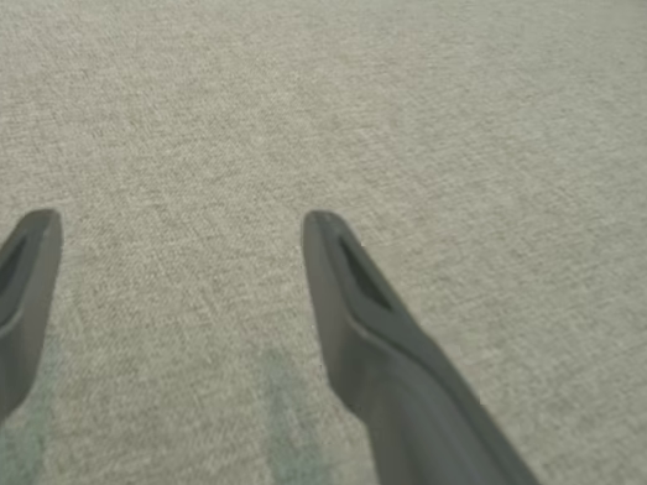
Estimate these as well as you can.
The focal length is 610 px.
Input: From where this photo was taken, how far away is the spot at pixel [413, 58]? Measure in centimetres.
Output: Roughly 25.5 cm
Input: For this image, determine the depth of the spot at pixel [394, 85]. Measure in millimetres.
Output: Roughly 234 mm
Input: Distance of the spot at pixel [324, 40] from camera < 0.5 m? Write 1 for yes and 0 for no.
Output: 1
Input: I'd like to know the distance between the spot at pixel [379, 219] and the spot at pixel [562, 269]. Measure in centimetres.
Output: Roughly 5.0 cm
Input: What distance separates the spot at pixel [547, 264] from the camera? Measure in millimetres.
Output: Roughly 184 mm
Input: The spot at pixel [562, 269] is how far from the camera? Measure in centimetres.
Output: Roughly 18.4 cm
